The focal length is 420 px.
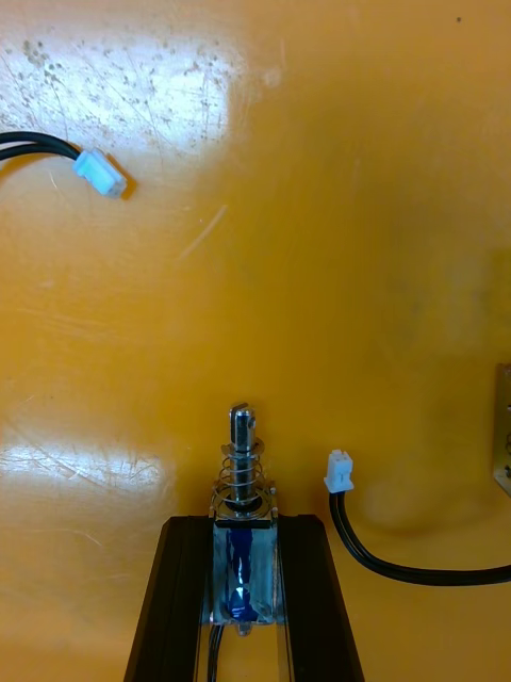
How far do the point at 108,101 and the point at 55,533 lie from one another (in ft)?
0.346

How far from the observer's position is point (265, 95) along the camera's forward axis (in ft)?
0.251

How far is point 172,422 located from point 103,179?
0.055m

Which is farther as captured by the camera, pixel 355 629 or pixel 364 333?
pixel 355 629

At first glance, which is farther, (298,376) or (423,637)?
(423,637)

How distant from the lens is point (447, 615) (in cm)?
11.8

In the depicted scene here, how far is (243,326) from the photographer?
0.091 meters

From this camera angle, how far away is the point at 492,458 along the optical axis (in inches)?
3.95

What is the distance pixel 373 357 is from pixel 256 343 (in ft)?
0.086

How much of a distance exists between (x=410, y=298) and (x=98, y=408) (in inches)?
2.93

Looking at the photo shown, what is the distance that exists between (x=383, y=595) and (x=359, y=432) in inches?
2.14

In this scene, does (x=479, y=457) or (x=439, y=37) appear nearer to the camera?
(x=439, y=37)

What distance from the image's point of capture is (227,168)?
8.1 cm

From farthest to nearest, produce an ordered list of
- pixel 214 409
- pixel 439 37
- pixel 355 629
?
1. pixel 355 629
2. pixel 214 409
3. pixel 439 37

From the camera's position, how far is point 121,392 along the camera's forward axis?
9.6cm

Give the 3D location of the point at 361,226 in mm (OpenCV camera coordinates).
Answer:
(23, -21, 84)

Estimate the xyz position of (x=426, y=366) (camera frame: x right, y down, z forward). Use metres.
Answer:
(0.040, 0.008, 0.093)

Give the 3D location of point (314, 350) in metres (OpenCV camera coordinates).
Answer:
(0.015, 0.004, 0.092)

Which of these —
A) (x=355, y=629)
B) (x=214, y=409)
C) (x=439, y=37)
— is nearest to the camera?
(x=439, y=37)

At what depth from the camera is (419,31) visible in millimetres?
73

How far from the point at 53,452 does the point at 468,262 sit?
10.4cm

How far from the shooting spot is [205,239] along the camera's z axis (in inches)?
3.35

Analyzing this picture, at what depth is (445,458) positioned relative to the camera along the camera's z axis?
0.101m
